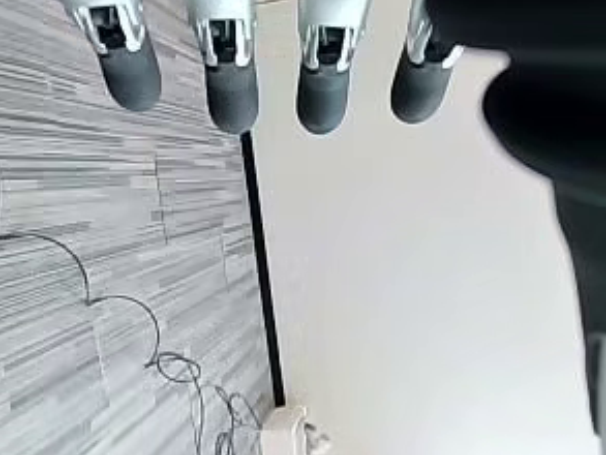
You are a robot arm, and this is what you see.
| camera range to the spot at pixel column 290, row 393 (m) | 2.3 |
| camera-to-spot at pixel column 71, row 447 distance (m) | 1.2 |
| which nearer the spot at pixel column 201, row 443 vs the spot at pixel column 317, row 116 | spot at pixel column 317, row 116 |
| depth of the spot at pixel column 329, row 427 (m) | 2.2 |
| distance between the spot at pixel column 201, row 443 and the spot at pixel column 329, row 427 (m) | 0.6 |
| Euclidean distance the spot at pixel column 317, row 116 to the spot at pixel column 412, row 257 (m) | 2.0 |
